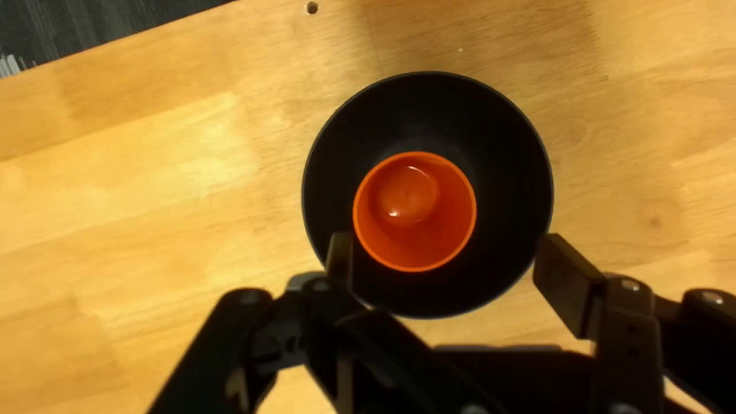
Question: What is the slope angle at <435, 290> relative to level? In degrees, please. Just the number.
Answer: 76

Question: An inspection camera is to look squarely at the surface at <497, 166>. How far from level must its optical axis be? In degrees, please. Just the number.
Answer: 29

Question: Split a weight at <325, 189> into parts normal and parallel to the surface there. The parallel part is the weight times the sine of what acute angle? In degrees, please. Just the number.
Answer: 66

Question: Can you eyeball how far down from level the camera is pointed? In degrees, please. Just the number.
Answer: 81

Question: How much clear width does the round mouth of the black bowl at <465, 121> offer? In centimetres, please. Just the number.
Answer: 16.1

